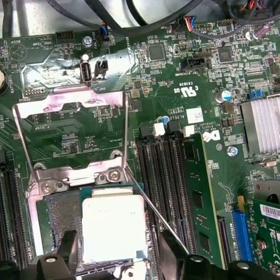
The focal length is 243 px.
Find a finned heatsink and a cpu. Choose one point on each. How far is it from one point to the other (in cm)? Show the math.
Finned heatsink: at (273, 127), depth ≈ 18.7 cm
Cpu: at (114, 225), depth ≈ 16.6 cm
Gap across the image ≈ 14.2 cm
Depth gap = 18.7 − 16.6 = 2.1 cm
Straight-line distance = √(gap across the image² + depth gap²) = √(14.2² + 2.1²) = 14.4 cm
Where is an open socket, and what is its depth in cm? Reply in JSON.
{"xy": [62, 216], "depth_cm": 16.7}
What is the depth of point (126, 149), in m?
0.18
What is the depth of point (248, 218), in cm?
17.6
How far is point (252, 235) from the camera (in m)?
0.17
